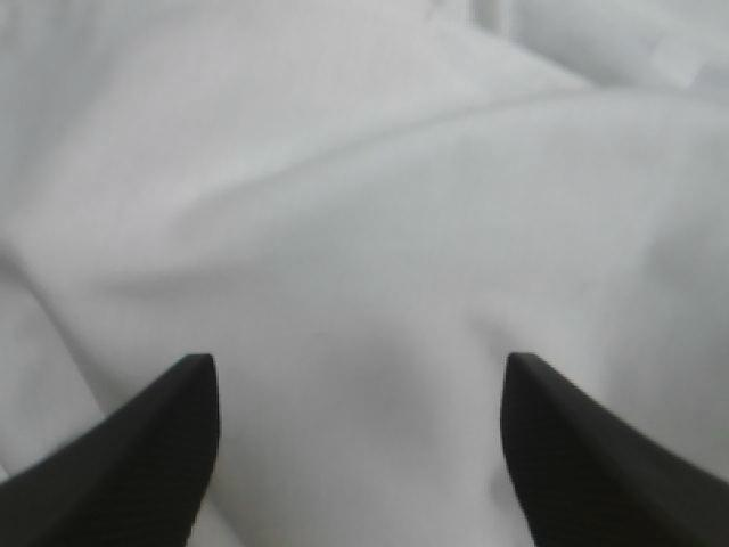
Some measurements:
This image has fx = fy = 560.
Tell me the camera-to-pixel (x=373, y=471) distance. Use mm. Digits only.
169

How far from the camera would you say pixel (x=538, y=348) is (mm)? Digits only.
167

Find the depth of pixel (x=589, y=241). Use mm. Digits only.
168

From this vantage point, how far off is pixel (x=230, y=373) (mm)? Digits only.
163

